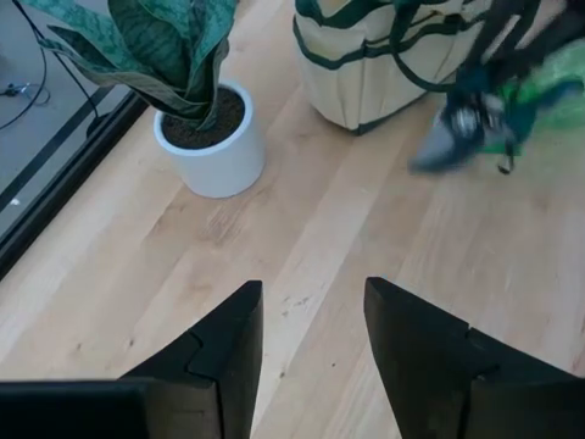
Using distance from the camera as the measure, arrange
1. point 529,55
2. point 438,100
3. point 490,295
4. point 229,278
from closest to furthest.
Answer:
point 529,55 → point 490,295 → point 229,278 → point 438,100

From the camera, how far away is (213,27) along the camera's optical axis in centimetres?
26.3

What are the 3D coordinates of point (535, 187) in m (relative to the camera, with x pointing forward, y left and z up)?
(0.368, -0.221, 0.029)

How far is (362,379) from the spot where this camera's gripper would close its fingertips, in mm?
230

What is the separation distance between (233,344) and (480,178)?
36.8 cm

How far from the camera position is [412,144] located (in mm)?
406

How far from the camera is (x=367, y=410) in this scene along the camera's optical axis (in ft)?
0.975

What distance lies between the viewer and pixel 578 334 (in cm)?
30.7

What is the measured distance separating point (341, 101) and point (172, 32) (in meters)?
0.159

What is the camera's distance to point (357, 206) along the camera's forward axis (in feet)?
1.247

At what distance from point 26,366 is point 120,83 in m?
0.269

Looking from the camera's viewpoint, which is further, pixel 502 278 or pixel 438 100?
pixel 438 100

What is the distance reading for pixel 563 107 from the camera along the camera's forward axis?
35.7 cm

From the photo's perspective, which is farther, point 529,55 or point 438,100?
point 438,100

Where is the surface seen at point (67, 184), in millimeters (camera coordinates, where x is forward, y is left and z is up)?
(418, 246, 38)

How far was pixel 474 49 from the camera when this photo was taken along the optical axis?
0.803ft

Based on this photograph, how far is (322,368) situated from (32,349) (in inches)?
10.51

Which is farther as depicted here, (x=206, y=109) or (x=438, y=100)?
(x=438, y=100)

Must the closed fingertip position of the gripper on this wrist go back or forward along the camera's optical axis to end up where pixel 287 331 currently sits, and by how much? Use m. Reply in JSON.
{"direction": "forward", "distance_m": 0.222}

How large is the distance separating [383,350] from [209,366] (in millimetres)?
47

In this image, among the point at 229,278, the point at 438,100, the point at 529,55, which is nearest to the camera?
the point at 529,55

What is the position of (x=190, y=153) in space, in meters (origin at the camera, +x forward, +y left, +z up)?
(0.342, 0.089, 0.058)

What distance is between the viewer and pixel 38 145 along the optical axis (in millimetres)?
1665

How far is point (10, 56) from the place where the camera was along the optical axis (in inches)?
77.93

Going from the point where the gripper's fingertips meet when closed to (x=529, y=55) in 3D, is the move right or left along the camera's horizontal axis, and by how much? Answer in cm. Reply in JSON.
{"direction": "right", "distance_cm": 13.3}

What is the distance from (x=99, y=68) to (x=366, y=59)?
20.0 cm

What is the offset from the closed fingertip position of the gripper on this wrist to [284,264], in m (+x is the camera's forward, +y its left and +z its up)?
(0.252, 0.013, -0.021)
